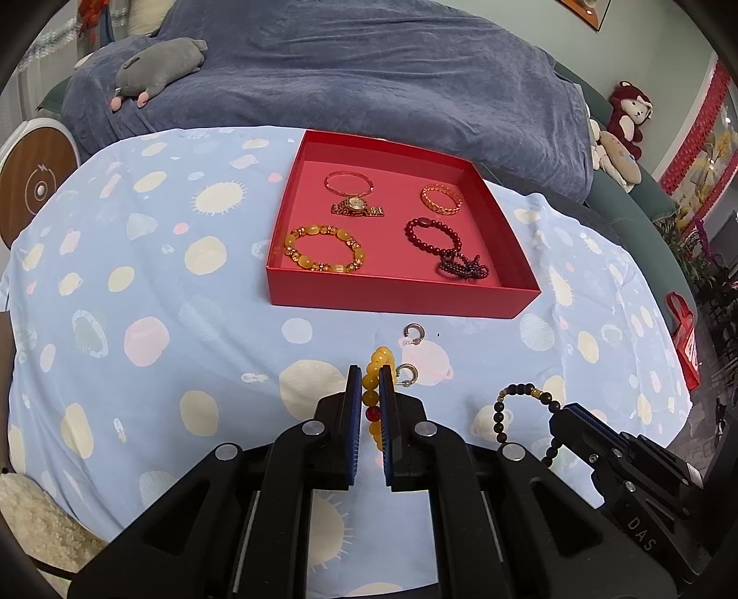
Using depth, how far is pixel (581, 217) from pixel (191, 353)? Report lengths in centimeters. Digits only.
73.7
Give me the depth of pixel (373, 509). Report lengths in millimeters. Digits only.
154
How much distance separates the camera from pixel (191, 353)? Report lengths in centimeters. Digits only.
18.7
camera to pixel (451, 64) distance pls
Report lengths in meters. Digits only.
0.881
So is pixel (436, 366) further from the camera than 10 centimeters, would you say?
yep
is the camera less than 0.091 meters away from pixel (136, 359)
nope
